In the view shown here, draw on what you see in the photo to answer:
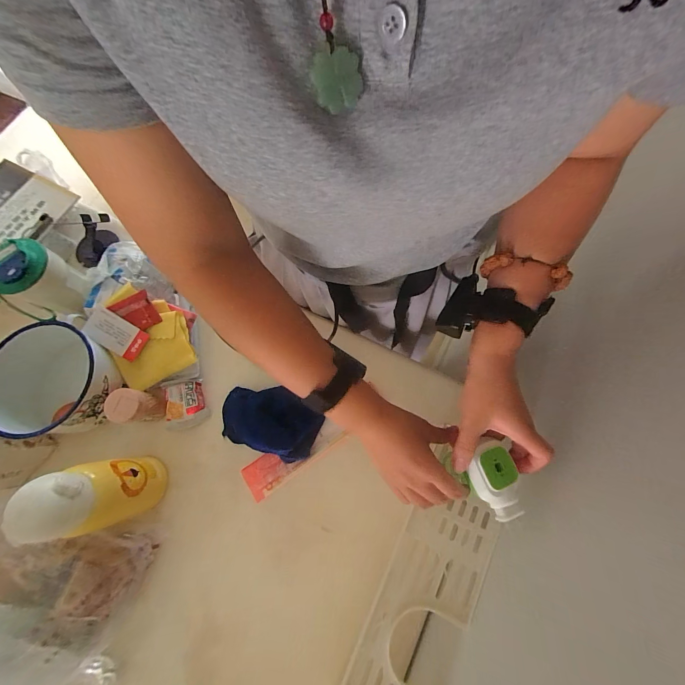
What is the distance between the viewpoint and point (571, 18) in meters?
0.118

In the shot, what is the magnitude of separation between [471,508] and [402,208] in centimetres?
38.6

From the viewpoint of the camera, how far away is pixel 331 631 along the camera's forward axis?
415 mm

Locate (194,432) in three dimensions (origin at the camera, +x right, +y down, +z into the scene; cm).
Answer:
(-25.0, 15.1, 51.3)

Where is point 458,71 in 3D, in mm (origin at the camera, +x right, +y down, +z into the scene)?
(53, -125, 140)

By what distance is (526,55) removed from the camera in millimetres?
127

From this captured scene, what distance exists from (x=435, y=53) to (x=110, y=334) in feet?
1.859

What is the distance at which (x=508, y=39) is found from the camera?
12.8 cm

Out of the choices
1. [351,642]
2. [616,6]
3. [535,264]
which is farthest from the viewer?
[351,642]

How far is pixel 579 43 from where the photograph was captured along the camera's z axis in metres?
0.122

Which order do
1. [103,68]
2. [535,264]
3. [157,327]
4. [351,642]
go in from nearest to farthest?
[103,68] < [535,264] < [351,642] < [157,327]

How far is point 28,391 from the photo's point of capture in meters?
0.517

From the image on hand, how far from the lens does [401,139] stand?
0.511ft

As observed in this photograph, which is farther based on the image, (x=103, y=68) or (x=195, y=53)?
(x=103, y=68)

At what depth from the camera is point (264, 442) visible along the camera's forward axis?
0.467 metres

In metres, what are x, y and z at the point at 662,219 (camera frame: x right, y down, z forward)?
(0.350, -0.134, 0.332)

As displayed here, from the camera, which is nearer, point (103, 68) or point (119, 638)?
point (103, 68)

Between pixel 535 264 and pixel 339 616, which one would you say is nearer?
pixel 535 264

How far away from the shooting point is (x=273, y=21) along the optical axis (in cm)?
13.1

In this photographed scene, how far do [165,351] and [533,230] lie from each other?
1.764 feet

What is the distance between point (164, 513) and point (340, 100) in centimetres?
59.4

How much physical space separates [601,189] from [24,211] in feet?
2.963

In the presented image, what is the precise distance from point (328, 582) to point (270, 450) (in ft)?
0.665
